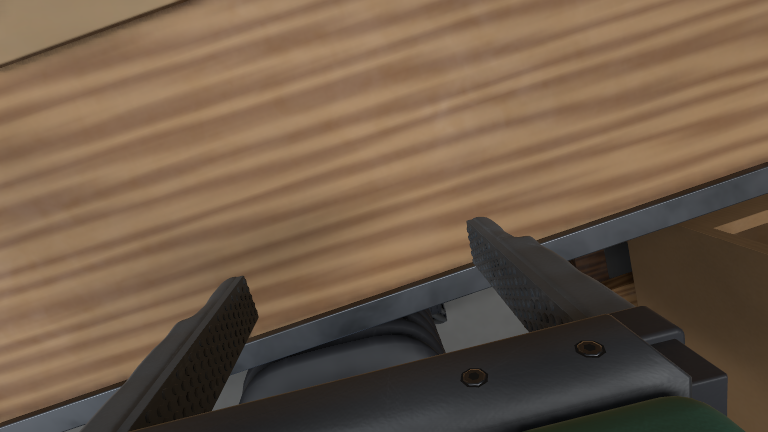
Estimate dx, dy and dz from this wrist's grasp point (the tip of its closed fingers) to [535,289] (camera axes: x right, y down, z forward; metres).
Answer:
(0.056, -0.005, -0.074)

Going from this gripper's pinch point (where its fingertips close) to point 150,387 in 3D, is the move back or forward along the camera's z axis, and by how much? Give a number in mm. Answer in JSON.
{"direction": "back", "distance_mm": 79}

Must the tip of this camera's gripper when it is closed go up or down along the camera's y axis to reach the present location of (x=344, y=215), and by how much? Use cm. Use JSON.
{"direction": "up", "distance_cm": 2.7}

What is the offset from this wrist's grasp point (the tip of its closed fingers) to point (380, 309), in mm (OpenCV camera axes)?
(8, 70, 200)

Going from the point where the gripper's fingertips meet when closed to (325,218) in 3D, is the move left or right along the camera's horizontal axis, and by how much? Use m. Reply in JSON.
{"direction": "left", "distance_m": 0.046}

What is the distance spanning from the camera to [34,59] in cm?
31.3

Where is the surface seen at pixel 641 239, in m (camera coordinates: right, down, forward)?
(0.692, 0.063, 0.992)

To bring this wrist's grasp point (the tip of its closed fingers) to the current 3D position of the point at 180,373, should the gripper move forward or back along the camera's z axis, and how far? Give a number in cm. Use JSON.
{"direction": "back", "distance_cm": 7.0}

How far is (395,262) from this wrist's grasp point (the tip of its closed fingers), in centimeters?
20.1

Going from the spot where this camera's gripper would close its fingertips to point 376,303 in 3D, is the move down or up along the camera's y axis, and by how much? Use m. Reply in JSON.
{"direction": "down", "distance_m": 0.064}

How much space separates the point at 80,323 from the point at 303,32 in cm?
36.3

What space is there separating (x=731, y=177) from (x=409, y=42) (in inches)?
13.88

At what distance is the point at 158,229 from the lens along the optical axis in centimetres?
35.6

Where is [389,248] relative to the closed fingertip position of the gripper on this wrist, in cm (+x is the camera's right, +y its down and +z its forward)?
(1.7, 0.7, 19.4)

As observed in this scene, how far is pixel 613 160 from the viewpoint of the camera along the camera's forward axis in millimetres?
370

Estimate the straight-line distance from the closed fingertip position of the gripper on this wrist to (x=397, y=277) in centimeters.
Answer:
20.8

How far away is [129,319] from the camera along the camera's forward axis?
0.378m

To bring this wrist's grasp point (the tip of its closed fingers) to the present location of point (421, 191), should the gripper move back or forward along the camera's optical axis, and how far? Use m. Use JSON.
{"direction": "forward", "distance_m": 0.181}

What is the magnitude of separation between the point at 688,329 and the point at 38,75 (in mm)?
1293

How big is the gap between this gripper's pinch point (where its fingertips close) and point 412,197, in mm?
192
